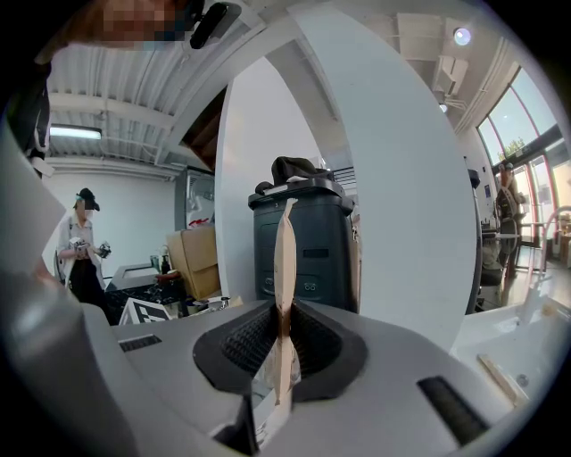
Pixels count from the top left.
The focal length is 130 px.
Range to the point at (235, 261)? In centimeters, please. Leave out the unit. 84.7
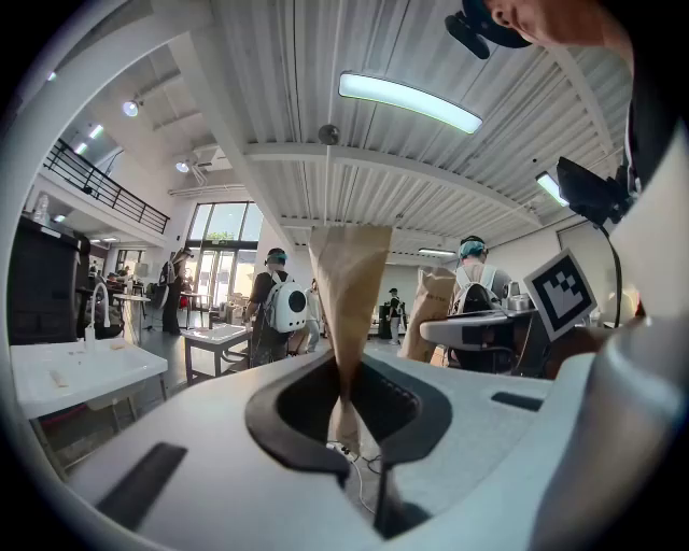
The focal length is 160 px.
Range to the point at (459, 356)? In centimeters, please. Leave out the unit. 14.6
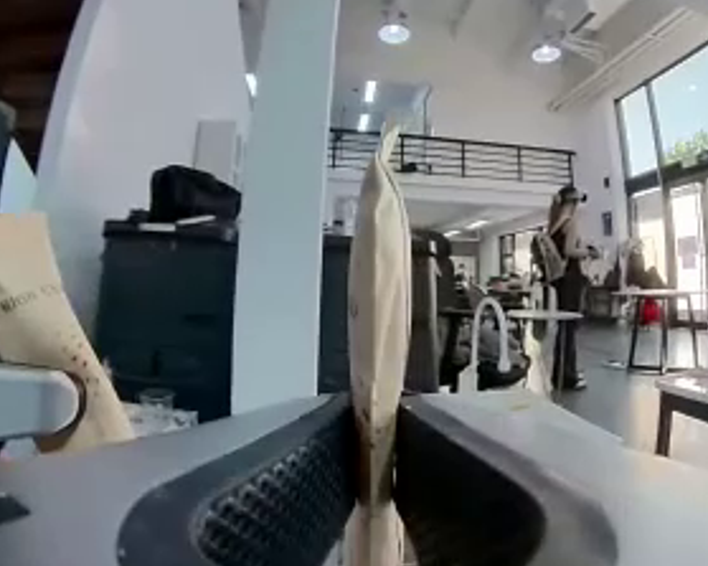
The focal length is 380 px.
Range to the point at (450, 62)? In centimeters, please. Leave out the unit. 633.9
